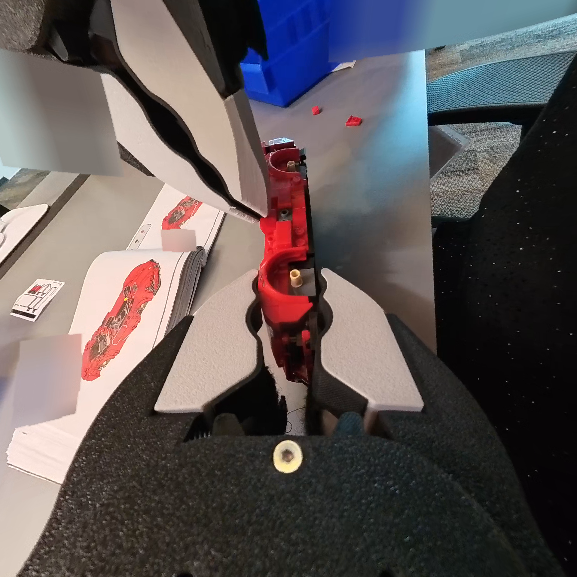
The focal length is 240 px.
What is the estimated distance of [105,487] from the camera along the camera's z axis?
0.161 ft

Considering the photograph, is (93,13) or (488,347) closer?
(93,13)

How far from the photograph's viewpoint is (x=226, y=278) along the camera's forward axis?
21.9 cm

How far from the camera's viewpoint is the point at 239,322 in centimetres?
9.1

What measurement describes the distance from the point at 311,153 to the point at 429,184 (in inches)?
5.25

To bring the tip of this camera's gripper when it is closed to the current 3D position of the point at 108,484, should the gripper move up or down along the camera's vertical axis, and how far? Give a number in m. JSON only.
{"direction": "down", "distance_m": 0.049}

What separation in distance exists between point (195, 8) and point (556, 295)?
20.3 cm

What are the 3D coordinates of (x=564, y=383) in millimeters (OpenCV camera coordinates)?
(130, 45, 114)

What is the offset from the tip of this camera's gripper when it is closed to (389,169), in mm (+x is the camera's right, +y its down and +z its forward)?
(92, -99, 76)

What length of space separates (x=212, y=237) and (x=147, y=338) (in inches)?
4.42

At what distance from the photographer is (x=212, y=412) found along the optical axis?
2.49 inches

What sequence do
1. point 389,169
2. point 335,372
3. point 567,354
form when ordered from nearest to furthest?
point 335,372, point 567,354, point 389,169

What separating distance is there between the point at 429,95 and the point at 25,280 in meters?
0.593

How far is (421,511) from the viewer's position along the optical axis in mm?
42

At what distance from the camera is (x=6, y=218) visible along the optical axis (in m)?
0.476

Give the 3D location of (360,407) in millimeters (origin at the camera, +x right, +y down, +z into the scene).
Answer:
(19, 32, 64)

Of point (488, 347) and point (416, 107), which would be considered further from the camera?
point (416, 107)

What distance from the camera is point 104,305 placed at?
232 millimetres

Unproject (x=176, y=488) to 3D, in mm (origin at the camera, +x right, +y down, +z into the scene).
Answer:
(-21, 38, 46)

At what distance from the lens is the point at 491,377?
5.16 inches

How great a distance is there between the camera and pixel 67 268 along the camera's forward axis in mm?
315

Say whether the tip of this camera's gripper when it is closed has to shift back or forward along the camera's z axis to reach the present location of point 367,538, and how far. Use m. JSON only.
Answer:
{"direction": "back", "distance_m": 0.105}

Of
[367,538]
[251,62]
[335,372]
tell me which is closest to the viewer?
[367,538]

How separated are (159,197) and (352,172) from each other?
255 mm

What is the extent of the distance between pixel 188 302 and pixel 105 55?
158mm

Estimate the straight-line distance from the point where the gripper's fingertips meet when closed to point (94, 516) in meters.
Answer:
0.117

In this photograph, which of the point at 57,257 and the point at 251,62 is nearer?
the point at 57,257
